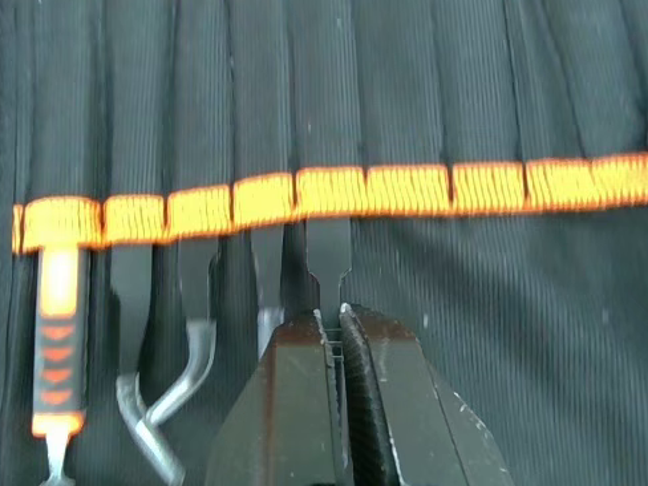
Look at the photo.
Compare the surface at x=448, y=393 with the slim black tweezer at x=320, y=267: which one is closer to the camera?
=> surface at x=448, y=393
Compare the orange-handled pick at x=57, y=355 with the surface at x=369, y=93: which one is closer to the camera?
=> orange-handled pick at x=57, y=355
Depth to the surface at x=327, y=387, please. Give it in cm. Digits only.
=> 6.7
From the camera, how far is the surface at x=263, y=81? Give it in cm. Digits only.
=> 12.3
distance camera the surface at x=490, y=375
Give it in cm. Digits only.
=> 10.9
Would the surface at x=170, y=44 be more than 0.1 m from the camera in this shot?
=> yes
